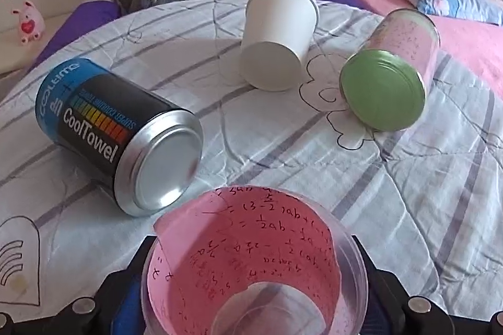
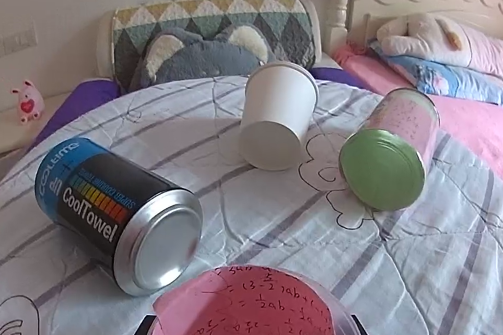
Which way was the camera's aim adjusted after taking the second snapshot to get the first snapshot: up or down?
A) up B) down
B)
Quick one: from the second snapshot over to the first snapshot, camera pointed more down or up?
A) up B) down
B)
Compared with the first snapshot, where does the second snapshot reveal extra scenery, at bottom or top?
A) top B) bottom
A)
